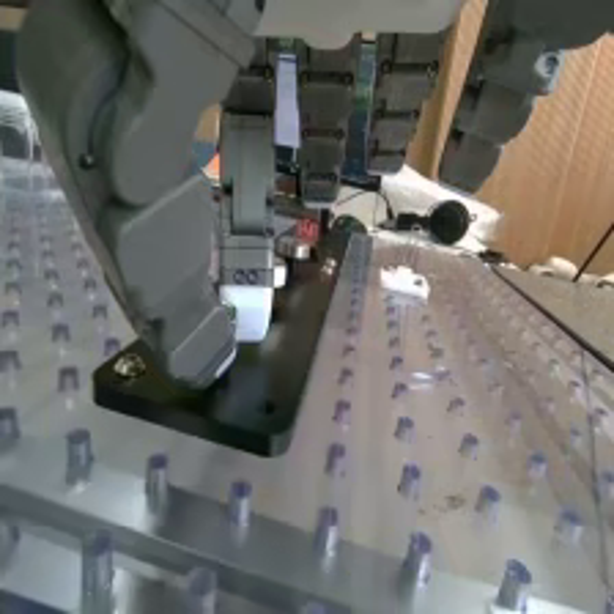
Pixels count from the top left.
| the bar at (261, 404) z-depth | 5 inches |
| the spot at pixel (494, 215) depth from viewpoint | 47 inches |
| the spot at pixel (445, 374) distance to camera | 7 inches |
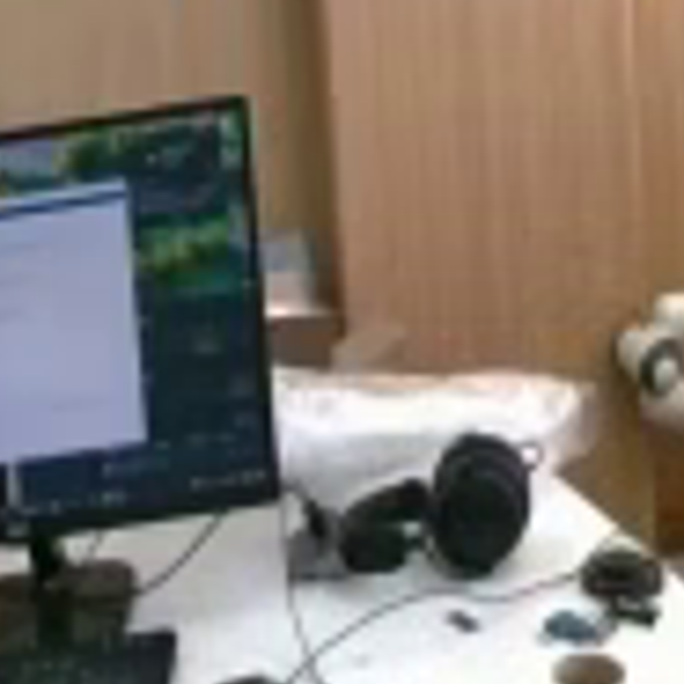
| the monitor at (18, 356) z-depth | 41 inches |
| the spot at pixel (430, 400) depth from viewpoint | 47 inches |
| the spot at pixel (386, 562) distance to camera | 43 inches |
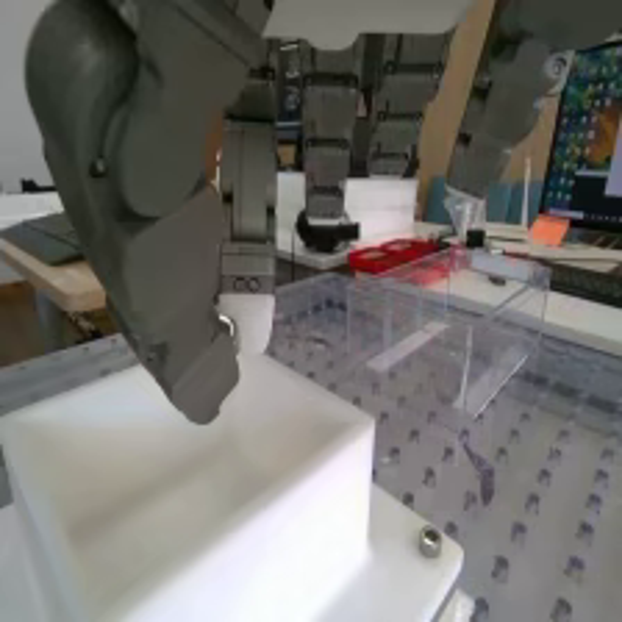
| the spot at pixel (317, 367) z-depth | 13 inches |
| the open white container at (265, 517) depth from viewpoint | 5 inches |
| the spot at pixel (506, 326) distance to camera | 11 inches |
